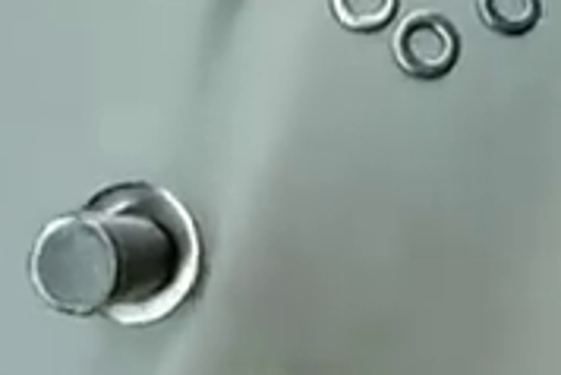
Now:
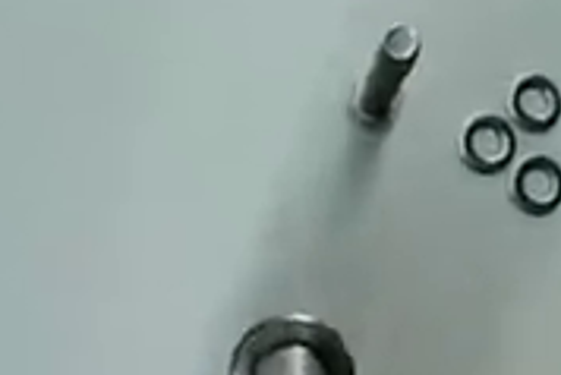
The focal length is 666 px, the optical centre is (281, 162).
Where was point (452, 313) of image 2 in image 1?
[327, 193]
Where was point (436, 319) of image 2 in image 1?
[308, 200]
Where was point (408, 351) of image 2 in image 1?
[275, 237]
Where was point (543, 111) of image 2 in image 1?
out of view
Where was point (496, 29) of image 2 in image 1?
out of view
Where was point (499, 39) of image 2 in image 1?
out of view
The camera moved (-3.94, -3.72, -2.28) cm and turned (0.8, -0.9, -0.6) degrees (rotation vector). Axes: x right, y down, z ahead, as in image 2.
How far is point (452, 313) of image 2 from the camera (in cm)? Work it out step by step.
Same point in image 1: (327, 193)
Lens distortion: too large to triangulate
Estimated depth ≈ 20.5 cm
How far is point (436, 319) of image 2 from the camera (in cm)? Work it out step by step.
Same point in image 1: (308, 200)
Lens distortion: too large to triangulate
Estimated depth ≈ 20.5 cm
